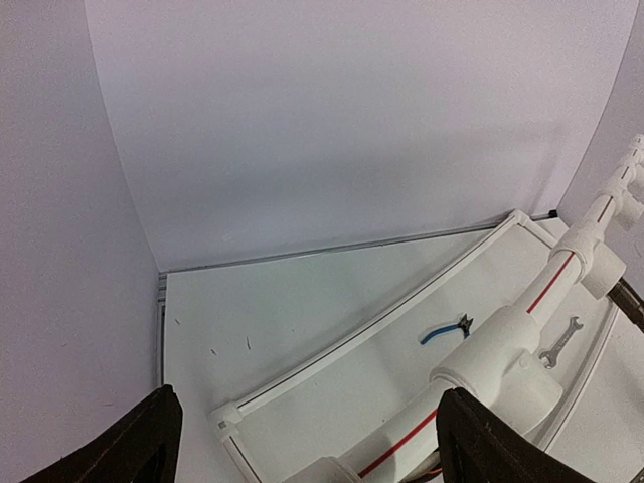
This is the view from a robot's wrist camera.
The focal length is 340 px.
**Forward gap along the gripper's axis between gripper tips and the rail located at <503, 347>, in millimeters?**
47 mm

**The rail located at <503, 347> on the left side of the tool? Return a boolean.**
false

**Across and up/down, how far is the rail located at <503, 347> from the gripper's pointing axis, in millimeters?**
right: 95 mm / down: 25 mm

